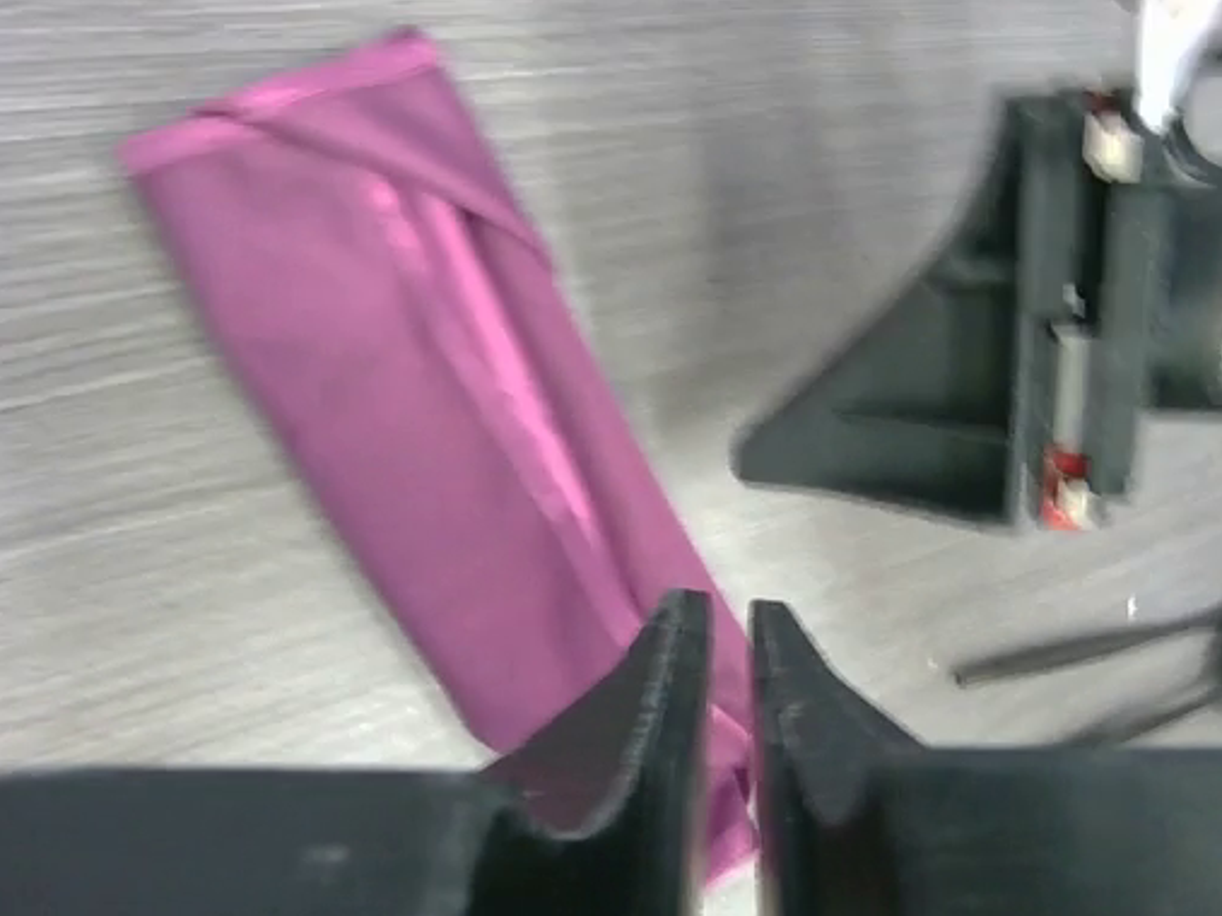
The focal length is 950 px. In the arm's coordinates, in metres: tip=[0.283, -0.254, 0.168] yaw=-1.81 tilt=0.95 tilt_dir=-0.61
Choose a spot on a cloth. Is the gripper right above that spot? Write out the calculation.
Cloth: pixel (362, 261)
Spot straight below the gripper: (515, 556)
Offset right in the image ≈ -0.040 m
Offset up in the image ≈ 0.080 m
Image right, in the arm's axes = (cos(yaw), sin(yaw)) = (cos(-1.81), sin(-1.81)) = (-0.237, -0.972)
Image up, in the arm's axes = (-sin(yaw), cos(yaw)) = (0.972, -0.237)
Move = offset right * image right + offset up * image up = -0.040 * (-0.237, -0.972) + 0.080 * (0.972, -0.237) = (0.087, 0.020) m
Target = tip + move = (0.283, -0.254) + (0.087, 0.020) = (0.370, -0.234) m
Length of the move = sqrt(0.087^2 + 0.020^2) = 0.089 m
Lined up (within 0.02 m)? 0.089 >= 0.02, so no
